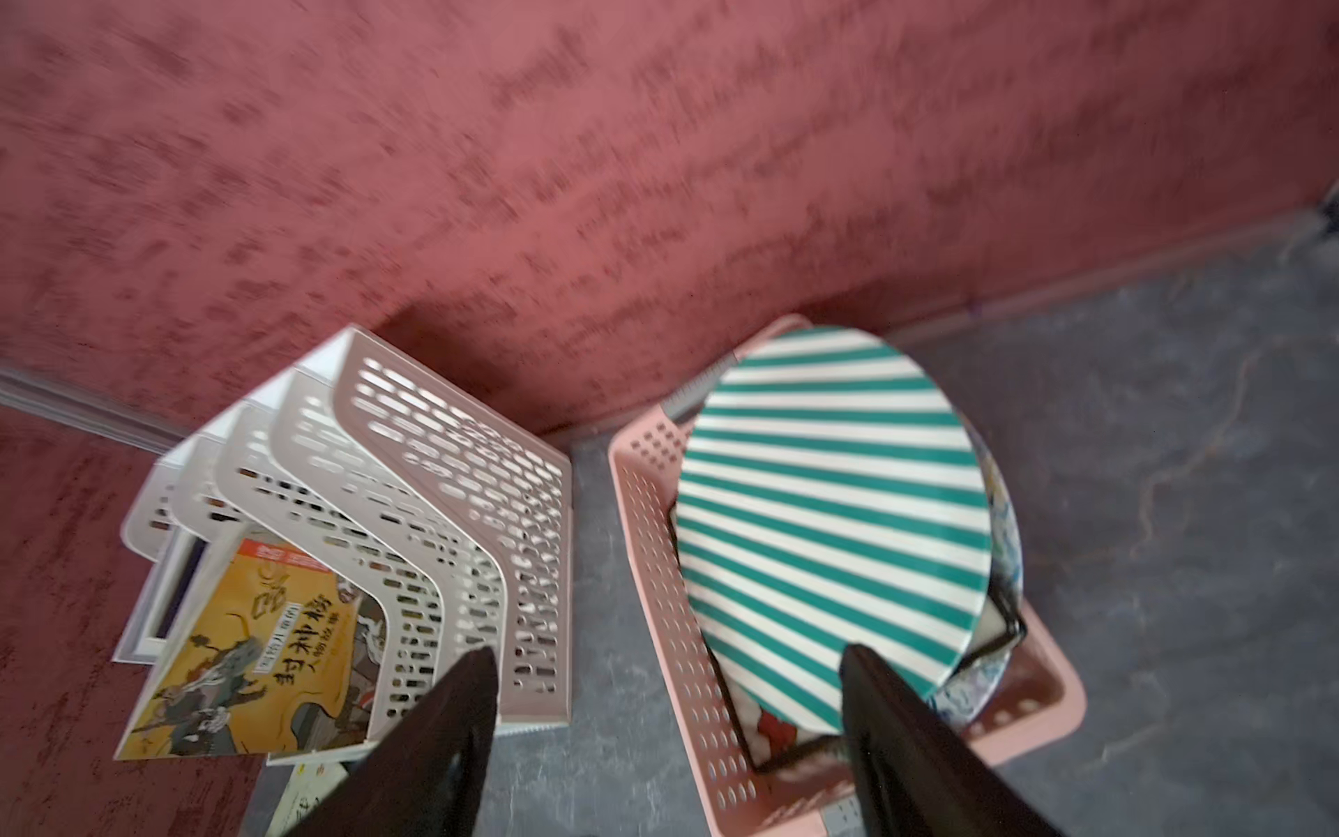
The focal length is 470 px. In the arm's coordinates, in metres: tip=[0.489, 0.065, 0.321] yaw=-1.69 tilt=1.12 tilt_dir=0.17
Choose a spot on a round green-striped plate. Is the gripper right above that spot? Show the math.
Round green-striped plate: pixel (834, 510)
Going straight down, the gripper lands at: (893, 720)
Gap right in the picture: about 0.002 m
Gap up in the picture: about 0.113 m
Picture right, in the arm's axes = (cos(yaw), sin(yaw)) = (cos(-1.69), sin(-1.69)) = (-0.119, -0.993)
Picture up, in the arm's axes = (-sin(yaw), cos(yaw)) = (0.993, -0.119)
Move = gap right * picture right + gap up * picture up = 0.002 * (-0.119, -0.993) + 0.113 * (0.993, -0.119) = (0.112, -0.015) m
New position = tip + move = (0.489, 0.065) + (0.112, -0.015) = (0.601, 0.050) m
Length of the move = sqrt(0.112^2 + (-0.015)^2) = 0.113 m
Lined up (within 0.02 m)? 0.113 >= 0.02, so no
